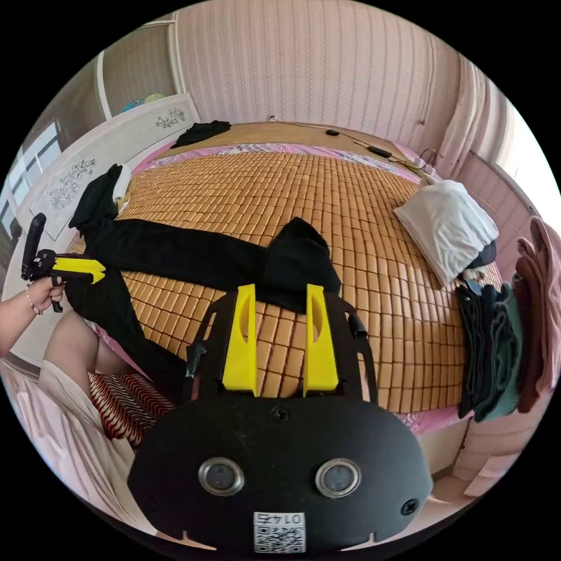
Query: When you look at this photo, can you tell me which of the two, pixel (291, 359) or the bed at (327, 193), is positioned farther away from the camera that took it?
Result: bed at (327, 193)
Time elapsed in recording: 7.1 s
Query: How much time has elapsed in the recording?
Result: 7.1 s
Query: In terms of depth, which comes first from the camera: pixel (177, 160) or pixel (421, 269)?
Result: pixel (421, 269)
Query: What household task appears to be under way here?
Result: Folding clothes
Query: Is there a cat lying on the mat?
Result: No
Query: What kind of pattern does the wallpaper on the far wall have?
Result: Vertical stripes
